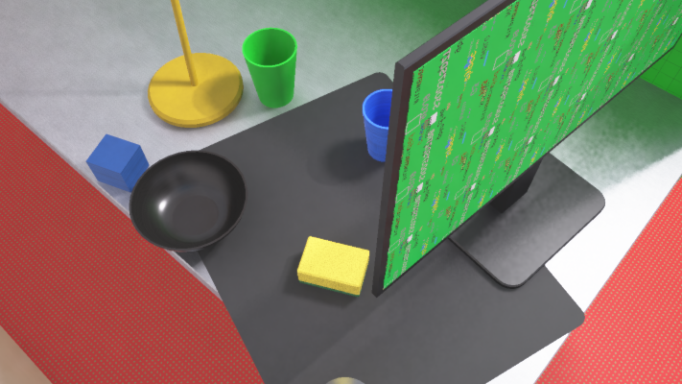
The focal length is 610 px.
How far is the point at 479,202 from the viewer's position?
0.700 m

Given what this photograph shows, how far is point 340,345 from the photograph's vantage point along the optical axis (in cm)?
77.6

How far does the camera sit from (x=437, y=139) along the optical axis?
48.5 centimetres

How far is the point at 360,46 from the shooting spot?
106.4cm

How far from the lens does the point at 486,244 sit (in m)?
0.843

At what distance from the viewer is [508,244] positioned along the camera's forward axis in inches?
33.20

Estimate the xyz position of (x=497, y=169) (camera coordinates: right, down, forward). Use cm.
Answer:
(16.9, -2.4, 66.2)

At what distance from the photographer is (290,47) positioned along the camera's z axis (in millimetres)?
948

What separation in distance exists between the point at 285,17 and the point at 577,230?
0.618 m

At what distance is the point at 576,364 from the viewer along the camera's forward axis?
1.633 m

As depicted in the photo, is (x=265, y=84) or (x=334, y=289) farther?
(x=265, y=84)

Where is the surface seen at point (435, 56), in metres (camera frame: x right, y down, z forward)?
(0.060, -0.086, 0.389)

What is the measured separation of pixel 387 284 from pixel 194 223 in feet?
1.106

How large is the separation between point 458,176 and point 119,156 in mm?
522

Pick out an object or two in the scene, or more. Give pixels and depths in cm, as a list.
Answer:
- cup [269,53]: 97.2 cm
- monitor [518,112]: 58.2 cm
- block [117,162]: 87.0 cm
- sponge [333,266]: 79.8 cm

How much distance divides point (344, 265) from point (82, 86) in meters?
0.559
